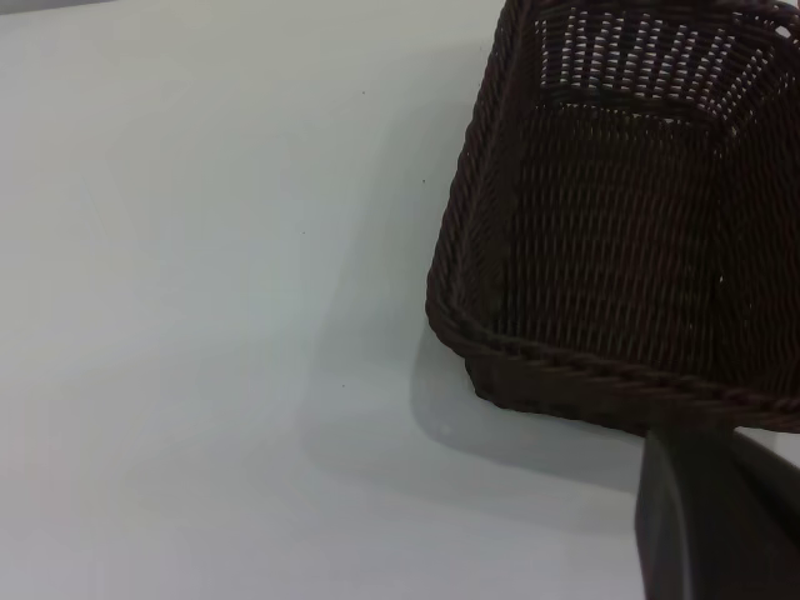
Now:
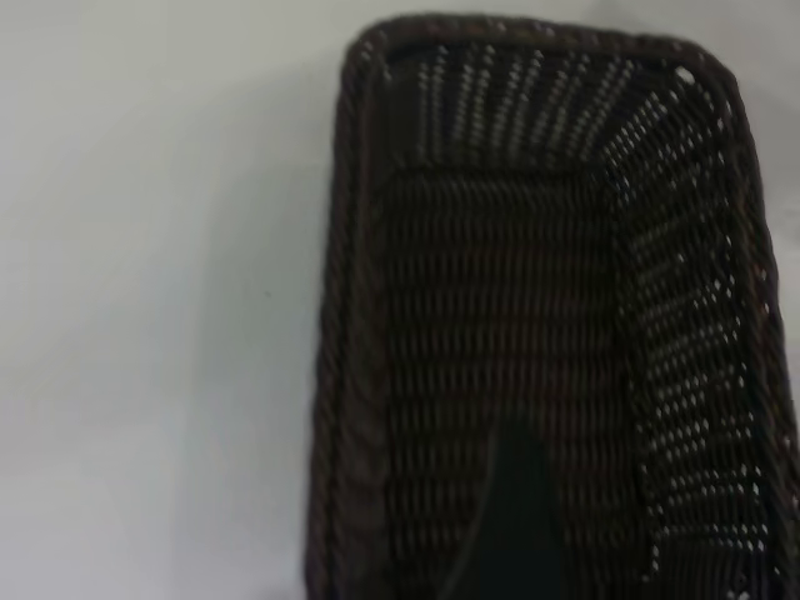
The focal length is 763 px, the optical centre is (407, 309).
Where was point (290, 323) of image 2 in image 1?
[433, 191]
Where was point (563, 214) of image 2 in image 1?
[677, 151]
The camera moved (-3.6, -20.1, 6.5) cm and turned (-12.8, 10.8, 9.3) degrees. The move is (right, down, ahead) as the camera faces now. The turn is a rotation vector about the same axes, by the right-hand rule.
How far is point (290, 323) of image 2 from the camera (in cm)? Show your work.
Same point in image 1: (433, 191)
Lens distortion: small
Corrected for the turn = (433, 191) rotated by (12.8, -10.8, -9.3) degrees = (250, 14)
Disparity in y = 14 - 323 = -309 px
Pixels from centre = 14 - 309 = -295 px
Depth = (focal length · move down - pixels from centre · move ahead) / disparity = (763 · (-20.1) - (-295) · 6.5) / (-309) = (-15336.3 - (-1917.5)) / (-309) = -13418.8 / (-309) = 43.4 cm
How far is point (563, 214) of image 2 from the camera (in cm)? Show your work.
Same point in image 1: (677, 151)
Lens distortion: small
Corrected for the turn = (677, 151) rotated by (12.8, -10.8, -9.3) degrees = (495, -59)
Disparity in y = -59 - 214 = -273 px
Pixels from centre = -59 - 309 = -368 px
Depth = (focal length · move down - pixels from centre · move ahead) / disparity = (763 · (-20.1) - (-368) · 6.5) / (-273) = (-15336.3 - (-2392)) / (-273) = -12944.3 / (-273) = 47.4 cm
